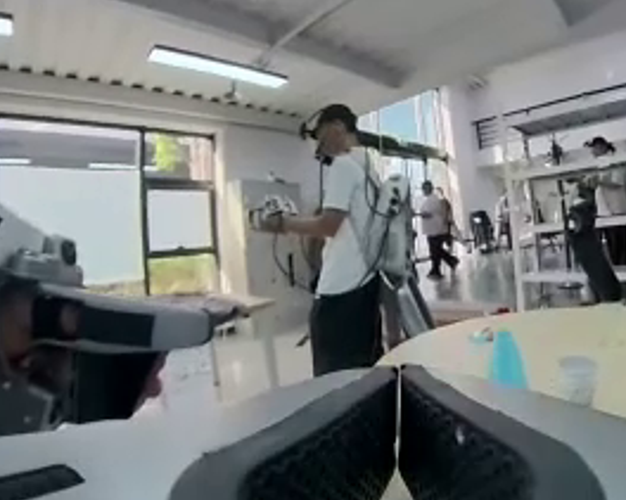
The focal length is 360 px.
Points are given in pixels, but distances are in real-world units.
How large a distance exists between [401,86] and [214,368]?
3.33 meters

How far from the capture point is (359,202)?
147.0 centimetres

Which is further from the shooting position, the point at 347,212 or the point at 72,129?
the point at 72,129

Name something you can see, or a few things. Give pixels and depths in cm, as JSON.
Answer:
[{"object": "cup", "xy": [575, 377], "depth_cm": 50.6}, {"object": "vessel", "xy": [503, 359], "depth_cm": 60.6}]

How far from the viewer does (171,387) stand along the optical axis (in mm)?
2977

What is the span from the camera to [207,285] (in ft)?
15.71

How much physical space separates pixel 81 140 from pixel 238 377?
3.15 m

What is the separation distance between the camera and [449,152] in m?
5.99

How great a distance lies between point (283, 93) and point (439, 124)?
10.591ft

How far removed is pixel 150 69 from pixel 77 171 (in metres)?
1.45

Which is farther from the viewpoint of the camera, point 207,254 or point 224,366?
point 207,254

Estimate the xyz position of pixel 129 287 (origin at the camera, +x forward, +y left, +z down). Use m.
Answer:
(4.209, 2.170, 0.477)

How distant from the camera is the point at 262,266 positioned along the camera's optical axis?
171.01 inches

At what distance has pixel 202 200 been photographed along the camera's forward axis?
469.0 centimetres

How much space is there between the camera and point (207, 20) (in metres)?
2.31

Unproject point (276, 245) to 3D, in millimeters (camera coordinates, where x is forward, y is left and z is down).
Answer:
(4461, 451, -53)

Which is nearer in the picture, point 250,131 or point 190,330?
point 190,330

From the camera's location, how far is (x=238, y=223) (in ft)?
13.88
